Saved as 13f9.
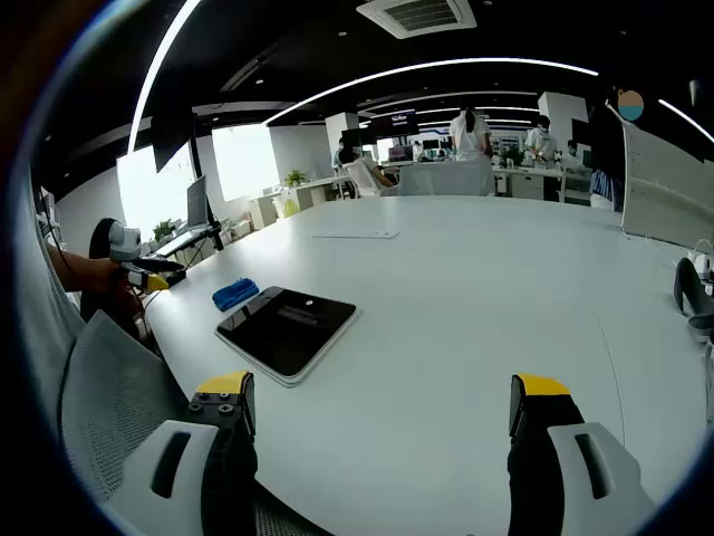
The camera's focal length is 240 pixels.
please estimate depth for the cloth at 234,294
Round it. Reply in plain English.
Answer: Approximately 0.5 metres.
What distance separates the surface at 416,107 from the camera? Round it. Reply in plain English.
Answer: About 4.4 metres from the camera.
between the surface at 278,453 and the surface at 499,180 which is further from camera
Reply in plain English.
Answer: the surface at 499,180
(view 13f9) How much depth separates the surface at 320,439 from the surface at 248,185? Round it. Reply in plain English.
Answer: Looks like 3.7 metres.
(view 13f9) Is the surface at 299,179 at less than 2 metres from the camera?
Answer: No
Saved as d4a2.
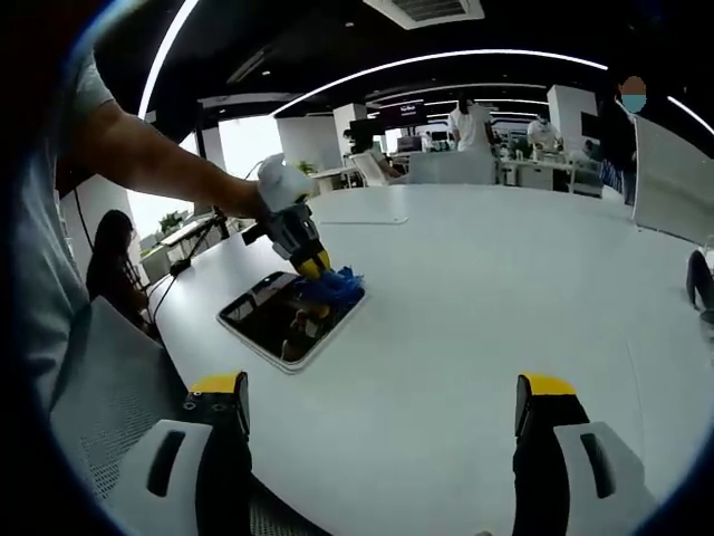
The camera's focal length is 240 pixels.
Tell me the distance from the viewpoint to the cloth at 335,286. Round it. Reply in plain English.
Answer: 0.3 metres, roughly.
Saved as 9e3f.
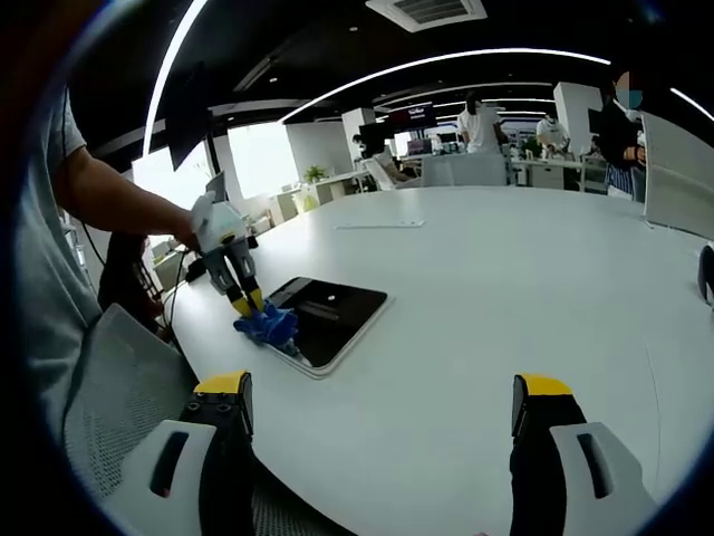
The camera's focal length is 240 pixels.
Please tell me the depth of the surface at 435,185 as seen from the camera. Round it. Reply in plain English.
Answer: Around 1.2 metres.
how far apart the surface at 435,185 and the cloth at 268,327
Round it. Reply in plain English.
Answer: About 1.2 metres.
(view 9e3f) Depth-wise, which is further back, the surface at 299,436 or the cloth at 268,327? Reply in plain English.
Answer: Looks like the cloth at 268,327.
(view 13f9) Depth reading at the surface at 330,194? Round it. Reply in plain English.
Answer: Around 3.7 metres.
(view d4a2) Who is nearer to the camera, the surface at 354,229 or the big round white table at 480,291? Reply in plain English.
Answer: The closer one is the big round white table at 480,291.
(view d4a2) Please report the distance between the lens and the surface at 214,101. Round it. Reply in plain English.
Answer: The surface at 214,101 sits about 2.4 metres away.
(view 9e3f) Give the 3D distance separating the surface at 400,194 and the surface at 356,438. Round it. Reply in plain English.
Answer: approx 1.1 metres
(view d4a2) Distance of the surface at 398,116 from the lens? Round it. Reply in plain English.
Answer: About 2.7 metres from the camera.
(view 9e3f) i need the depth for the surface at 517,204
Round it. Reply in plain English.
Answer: The surface at 517,204 sits about 0.7 metres away.
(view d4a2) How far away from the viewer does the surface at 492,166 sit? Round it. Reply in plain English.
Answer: That's 1.0 metres.
